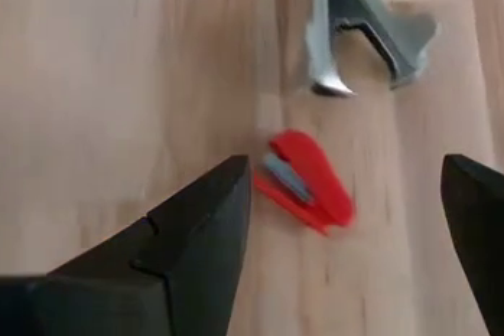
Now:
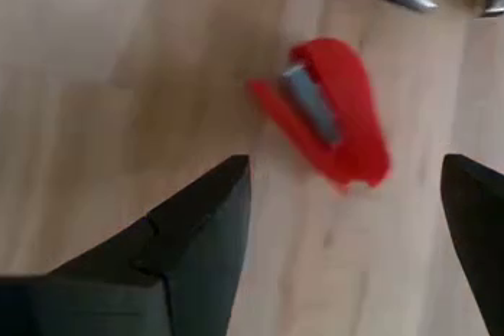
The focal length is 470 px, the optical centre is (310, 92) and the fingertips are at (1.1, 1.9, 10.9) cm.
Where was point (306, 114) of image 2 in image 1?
[285, 185]
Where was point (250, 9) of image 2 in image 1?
[234, 122]
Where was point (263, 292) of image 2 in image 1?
[284, 323]
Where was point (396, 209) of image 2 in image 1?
[375, 243]
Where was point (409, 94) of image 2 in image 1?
[362, 156]
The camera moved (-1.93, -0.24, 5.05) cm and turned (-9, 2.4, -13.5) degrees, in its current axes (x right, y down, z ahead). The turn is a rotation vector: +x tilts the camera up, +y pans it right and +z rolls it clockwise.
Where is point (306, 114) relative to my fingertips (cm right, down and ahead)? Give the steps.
Match in image 1: (285, 185)
Lens distortion: small
Corrected for the turn = (285, 185) rotated by (9, -2.4, 13.5) degrees = (254, 100)
Shift in x = 254 − 306 = -52 px
Pixels from centre = 254 − 310 = -56 px
Depth = (focal length × move right − pixels from centre × move ahead) / shift = (470 × (-1.93) − (-56) × 5.05) / (-52) = (-907.1 − (-282.8)) / (-52) = -624.3 / (-52) = 12.0 cm
Right of the camera = (x − centre x) × depth / focal length = (306 − 310) × 12.0 / 470 = -0.1 cm
Down from the camera = (y − centre y) × depth / focal length = (114 − 92) × 12.0 / 470 = 0.6 cm
From the fingertips = (right, down, depth) − fingertips = (-0.1, 0.6, 12.0) − (1.1, 1.9, 10.9) = (-1.2, -1.3, 1.1) cm
Would the fingertips close on that exact spot? maybe
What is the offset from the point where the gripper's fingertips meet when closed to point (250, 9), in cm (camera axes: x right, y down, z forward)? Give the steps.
Match in image 1: (234, 122)
Lens distortion: small
Corrected for the turn = (234, 122) rotated by (9, -2.4, 13.5) degrees = (217, 27)
Shift in x = 217 − 250 = -33 px
Pixels from centre = 217 − 310 = -93 px
Depth = (focal length × move right − pixels from centre × move ahead) / shift = (470 × (-1.93) − (-93) × 5.05) / (-33) = (-907.1 − (-469.65)) / (-33) = -437.45 / (-33) = 13.3 cm
Right of the camera = (x − centre x) × depth / focal length = (250 − 310) × 13.3 / 470 = -1.7 cm
Down from the camera = (y − centre y) × depth / focal length = (9 − 92) × 13.3 / 470 = -2.3 cm
From the fingertips = (right, down, depth) − fingertips = (-1.7, -2.3, 13.3) − (1.1, 1.9, 10.9) = (-2.8, -4.2, 2.4) cm
Would the fingertips close on that exact spot? no
